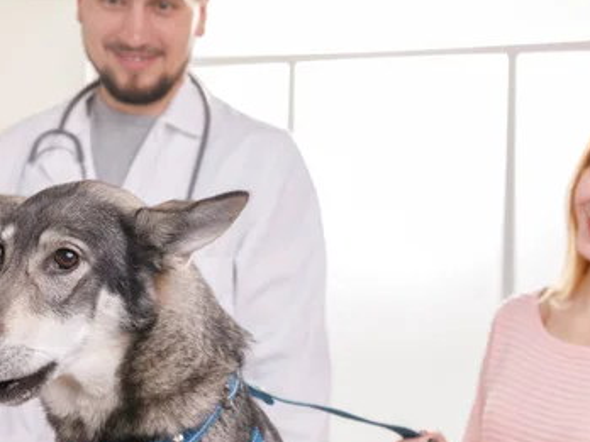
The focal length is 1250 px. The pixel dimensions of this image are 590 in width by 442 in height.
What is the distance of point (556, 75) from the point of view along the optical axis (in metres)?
4.93

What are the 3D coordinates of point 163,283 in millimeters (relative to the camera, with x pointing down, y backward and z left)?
(80, -1605, 168)

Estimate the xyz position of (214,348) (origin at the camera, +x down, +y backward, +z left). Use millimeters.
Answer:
(170, -1673, 108)

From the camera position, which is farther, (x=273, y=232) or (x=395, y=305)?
(x=395, y=305)

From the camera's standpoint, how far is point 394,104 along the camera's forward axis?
524cm

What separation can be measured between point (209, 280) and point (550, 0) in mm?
3429

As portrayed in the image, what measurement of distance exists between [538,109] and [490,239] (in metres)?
0.56

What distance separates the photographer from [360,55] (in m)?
5.25

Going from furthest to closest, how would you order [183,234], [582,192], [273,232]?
[582,192] > [273,232] > [183,234]

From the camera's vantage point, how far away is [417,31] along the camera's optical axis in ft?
17.2

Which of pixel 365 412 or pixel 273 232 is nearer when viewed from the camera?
pixel 273 232

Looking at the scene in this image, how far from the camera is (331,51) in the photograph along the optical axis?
5.41 metres

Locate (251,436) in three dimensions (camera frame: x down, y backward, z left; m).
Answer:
(0.29, -1.66, 0.06)

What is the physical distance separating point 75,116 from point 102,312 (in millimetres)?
559

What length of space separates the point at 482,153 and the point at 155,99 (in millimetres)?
3281

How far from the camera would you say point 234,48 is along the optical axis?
5618 millimetres

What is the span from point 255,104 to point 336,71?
433 mm

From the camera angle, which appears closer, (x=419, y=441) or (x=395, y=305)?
(x=419, y=441)

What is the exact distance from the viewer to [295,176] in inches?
81.0

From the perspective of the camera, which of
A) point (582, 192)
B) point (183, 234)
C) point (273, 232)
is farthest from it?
point (582, 192)

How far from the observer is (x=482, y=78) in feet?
16.6

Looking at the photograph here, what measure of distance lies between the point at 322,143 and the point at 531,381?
9.33 feet

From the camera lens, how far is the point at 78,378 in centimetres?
156
